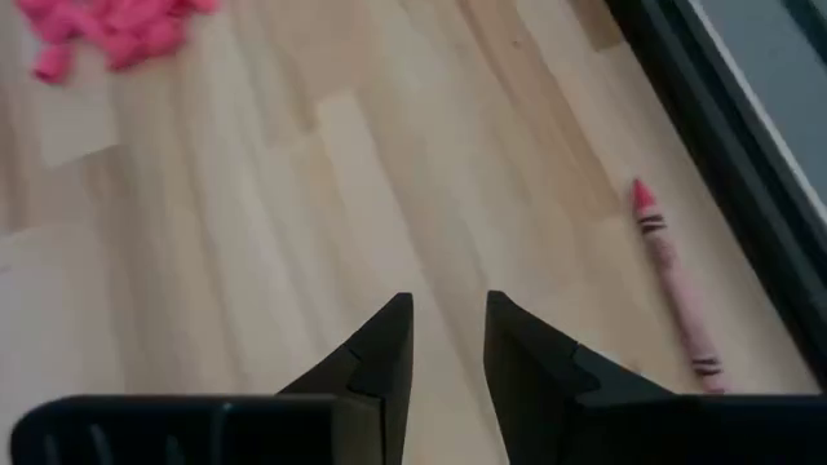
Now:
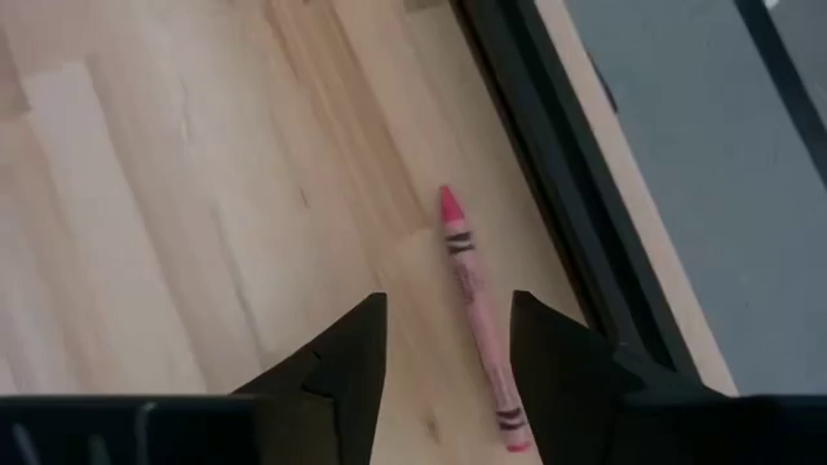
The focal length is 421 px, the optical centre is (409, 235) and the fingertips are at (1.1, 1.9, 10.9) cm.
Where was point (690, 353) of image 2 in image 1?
out of view
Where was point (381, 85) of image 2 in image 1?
[579, 107]
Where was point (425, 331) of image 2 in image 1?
[627, 292]
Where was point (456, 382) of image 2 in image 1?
[657, 334]
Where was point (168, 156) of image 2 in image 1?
[418, 162]
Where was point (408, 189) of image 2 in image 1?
[606, 183]
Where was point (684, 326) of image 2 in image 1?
out of view
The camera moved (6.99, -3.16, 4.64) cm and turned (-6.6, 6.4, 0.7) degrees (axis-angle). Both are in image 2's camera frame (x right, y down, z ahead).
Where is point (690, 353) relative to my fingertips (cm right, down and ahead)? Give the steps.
Match in image 1: out of view, so can't triangulate
Estimated depth: about 13.4 cm
Right of the camera: about 9.1 cm
Down from the camera: about 3.8 cm
From the fingertips = (right, down, depth) - fingertips = (9.1, 3.8, 13.4) - (1.1, 1.9, 10.9) = (8.0, 1.9, 2.5) cm
Is that point where the fingertips would close? no
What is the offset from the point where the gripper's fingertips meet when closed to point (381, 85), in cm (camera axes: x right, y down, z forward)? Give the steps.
Match in image 1: (579, 107)
Lens distortion: small
Corrected for the turn = (579, 107) rotated by (6.6, -6.4, -0.7) degrees = (530, 56)
Shift in x = 530 - 381 = 149 px
Pixels from centre = 530 - 409 = 121 px
Depth = (focal length * move right - pixels from centre * move ahead) / shift = (421 * 6.99 - 121 * 4.64) / 149 = (2942.79 - 561.44) / 149 = 2381.35 / 149 = 16.0 cm
Right of the camera = (x - centre x) * depth / focal length = (381 - 409) * 16.0 / 421 = -1.1 cm
Down from the camera = (y - centre y) * depth / focal length = (85 - 235) * 16.0 / 421 = -5.7 cm
From the fingertips = (right, down, depth) - fingertips = (-1.1, -5.7, 16.0) - (1.1, 1.9, 10.9) = (-2.2, -7.6, 5.1) cm
Is that point where the fingertips would close? no
